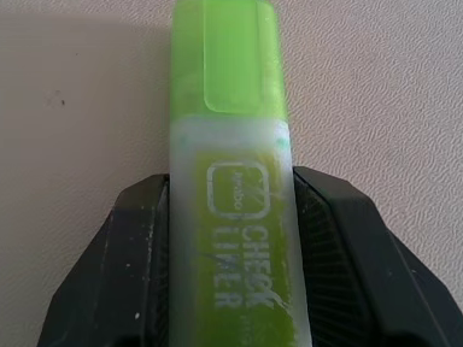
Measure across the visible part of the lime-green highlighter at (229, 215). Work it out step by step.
Physical span: about 2.2 cm
Edges: (170, 215), (296, 215)
Apparent span = 296 - 170 = 126 px
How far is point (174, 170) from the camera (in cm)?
8.8
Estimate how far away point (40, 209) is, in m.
0.10
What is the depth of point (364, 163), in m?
0.11
